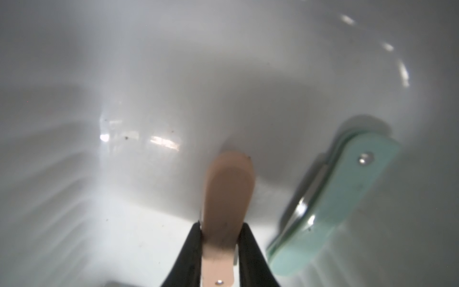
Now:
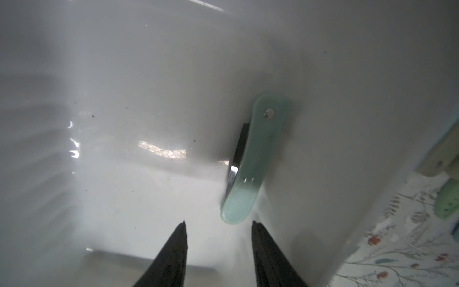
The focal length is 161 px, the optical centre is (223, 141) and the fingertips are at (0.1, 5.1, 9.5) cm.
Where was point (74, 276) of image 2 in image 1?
out of view
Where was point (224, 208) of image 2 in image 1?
[275, 257]
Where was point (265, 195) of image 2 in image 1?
[331, 250]
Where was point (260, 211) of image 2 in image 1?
[320, 267]
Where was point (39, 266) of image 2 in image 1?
out of view
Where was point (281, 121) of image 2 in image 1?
[377, 171]
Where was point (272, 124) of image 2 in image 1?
[365, 172]
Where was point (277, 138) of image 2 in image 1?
[365, 189]
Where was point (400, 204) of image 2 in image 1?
out of view
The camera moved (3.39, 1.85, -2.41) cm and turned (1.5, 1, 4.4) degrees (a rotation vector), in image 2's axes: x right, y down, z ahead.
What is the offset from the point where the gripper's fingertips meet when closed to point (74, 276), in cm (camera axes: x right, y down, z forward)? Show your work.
Same point in image 1: out of view, so can't triangulate
Depth ≈ 12.9 cm
Right of the camera ≈ -11.9 cm
Down from the camera ≈ 10.2 cm
Offset = (right, down, depth) − fingertips = (-11.9, 10.2, 12.9) − (0.1, 5.1, 9.5) = (-12.0, 5.1, 3.4) cm
Would the fingertips close on that exact spot? no
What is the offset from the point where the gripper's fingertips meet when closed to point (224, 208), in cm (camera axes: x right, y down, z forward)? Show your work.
Same point in image 1: (275, 257)
Lens distortion: small
With the camera's turn undone = (275, 257) rotated by (-1.5, -1, -4.4) degrees = (282, 258)
Parallax in x = 282 − 224 = 58 px
Pixels from centre = 282 − 223 = 59 px
Depth = (focal length × move right − pixels from centre × move ahead) ÷ parallax = (161 × 3.39 − 59 × (-2.41)) ÷ 58 = (545.79 − (-142.19)) ÷ 58 = 687.98 ÷ 58 = 11.9 cm
Right of the camera ≈ 0.1 cm
Down from the camera ≈ 4.6 cm
Offset = (right, down, depth) − fingertips = (0.1, 4.6, 11.9) − (0.1, 5.1, 9.5) = (0.0, -0.5, 2.4) cm
Would the fingertips close on that exact spot? no
